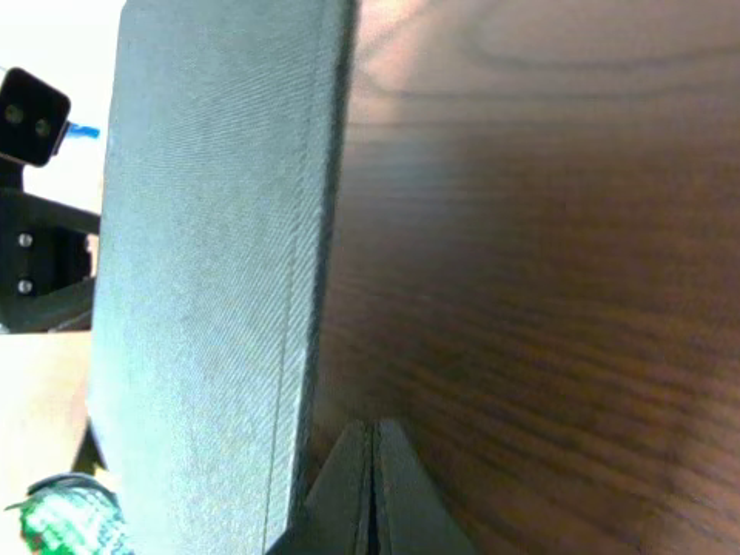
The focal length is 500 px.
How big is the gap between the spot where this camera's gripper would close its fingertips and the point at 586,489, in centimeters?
8.3

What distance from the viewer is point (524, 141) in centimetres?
19.5

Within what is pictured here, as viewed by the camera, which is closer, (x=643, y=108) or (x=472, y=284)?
(x=643, y=108)

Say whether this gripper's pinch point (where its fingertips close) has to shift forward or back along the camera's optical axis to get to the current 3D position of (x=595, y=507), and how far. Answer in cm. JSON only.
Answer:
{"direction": "forward", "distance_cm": 4.4}

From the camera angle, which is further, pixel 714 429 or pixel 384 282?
pixel 384 282

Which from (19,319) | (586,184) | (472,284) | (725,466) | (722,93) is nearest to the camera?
(725,466)

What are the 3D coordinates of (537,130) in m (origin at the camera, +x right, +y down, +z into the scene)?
(0.064, -0.057, 0.192)

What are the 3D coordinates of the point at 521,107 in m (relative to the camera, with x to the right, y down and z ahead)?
(0.061, -0.069, 0.201)

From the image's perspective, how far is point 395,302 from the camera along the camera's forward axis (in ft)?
0.730

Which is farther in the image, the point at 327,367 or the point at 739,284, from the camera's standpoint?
the point at 327,367

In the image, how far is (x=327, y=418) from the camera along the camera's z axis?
232mm

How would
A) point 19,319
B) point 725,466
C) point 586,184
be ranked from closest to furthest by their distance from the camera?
point 725,466, point 586,184, point 19,319

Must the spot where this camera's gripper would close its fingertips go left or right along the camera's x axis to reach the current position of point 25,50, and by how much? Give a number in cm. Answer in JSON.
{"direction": "left", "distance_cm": 60.8}

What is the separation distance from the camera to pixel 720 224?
0.448ft

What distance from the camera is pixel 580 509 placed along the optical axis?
0.465 feet

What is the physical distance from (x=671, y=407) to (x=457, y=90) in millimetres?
163

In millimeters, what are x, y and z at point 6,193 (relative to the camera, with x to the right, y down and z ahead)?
(-164, -38, 222)

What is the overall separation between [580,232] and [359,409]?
0.116 m

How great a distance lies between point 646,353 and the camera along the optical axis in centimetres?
14.1

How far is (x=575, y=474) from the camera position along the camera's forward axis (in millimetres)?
145

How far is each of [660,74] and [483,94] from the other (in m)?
0.075

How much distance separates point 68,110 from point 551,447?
0.275 m

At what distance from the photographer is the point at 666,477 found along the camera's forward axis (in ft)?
0.423

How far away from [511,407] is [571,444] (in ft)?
0.075

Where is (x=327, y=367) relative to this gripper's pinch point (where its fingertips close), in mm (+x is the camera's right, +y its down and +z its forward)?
(-19, 9, 149)

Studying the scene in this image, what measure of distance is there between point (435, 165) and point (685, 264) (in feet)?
0.384

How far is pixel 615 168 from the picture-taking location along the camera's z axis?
6.45 inches
